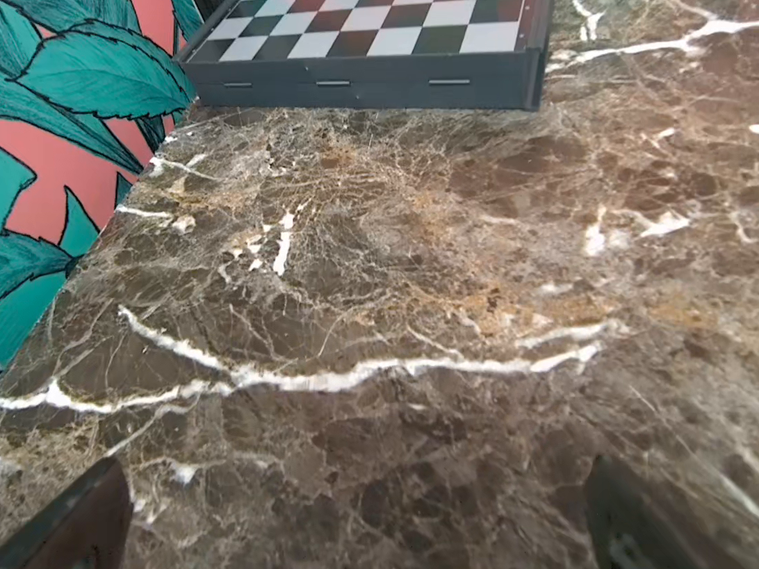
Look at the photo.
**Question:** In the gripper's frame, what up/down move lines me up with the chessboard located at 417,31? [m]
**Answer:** 0.05 up

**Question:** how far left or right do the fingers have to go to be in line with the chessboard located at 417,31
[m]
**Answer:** 0.04 right

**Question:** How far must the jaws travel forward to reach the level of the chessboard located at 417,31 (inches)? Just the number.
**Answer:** 9

